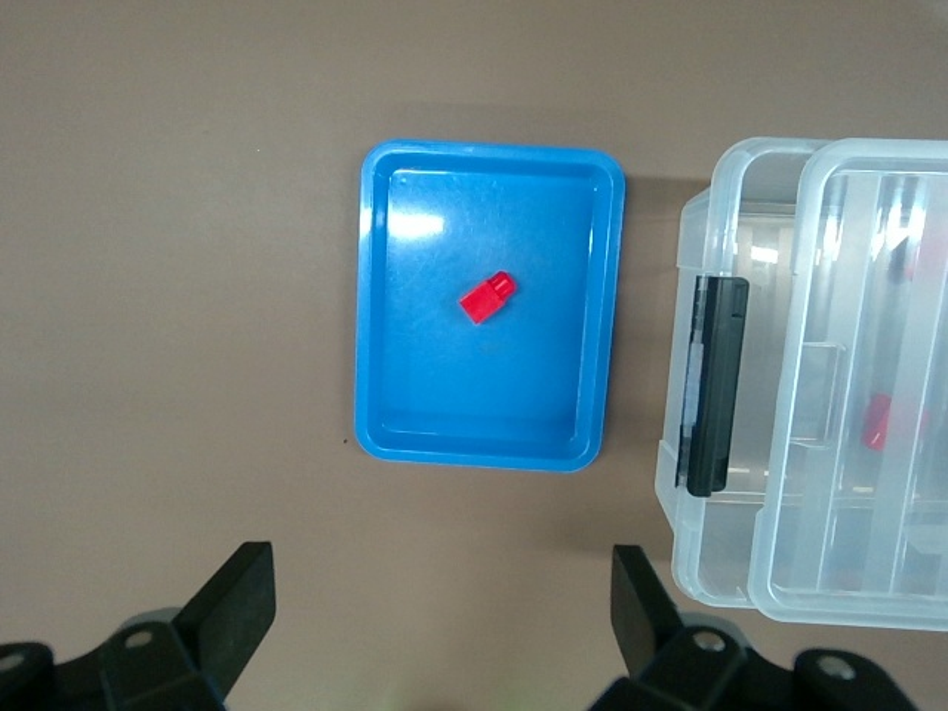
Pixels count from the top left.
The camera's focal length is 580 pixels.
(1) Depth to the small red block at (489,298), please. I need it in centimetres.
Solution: 60 centimetres
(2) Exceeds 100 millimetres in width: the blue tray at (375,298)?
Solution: yes
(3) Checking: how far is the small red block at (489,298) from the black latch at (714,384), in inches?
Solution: 10 inches
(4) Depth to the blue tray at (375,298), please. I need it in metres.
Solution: 0.61 metres
